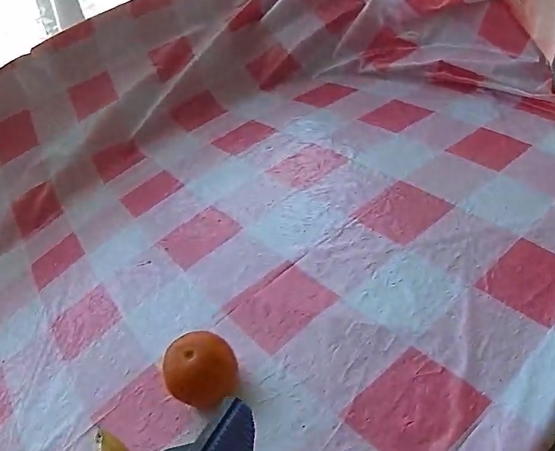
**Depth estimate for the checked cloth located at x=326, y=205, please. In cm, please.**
35.8 cm

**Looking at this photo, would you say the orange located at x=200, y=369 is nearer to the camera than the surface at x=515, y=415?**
no

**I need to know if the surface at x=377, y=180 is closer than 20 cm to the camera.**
no

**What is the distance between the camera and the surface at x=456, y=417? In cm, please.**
19.8 cm

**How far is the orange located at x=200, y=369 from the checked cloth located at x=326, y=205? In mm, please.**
173 mm

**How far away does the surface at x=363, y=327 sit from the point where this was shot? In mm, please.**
258 mm

